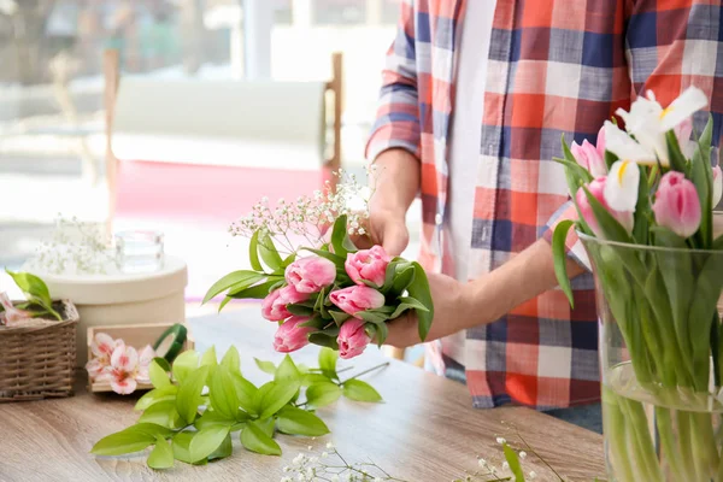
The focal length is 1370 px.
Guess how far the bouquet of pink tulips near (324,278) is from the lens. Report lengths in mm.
1520mm
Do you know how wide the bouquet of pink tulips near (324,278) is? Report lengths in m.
0.247m
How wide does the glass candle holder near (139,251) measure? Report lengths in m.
0.068m
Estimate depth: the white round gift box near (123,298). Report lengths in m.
1.940m
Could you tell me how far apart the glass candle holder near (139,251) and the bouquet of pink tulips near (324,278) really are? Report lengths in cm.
53.9cm
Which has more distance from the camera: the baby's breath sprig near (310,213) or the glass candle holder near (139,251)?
the glass candle holder
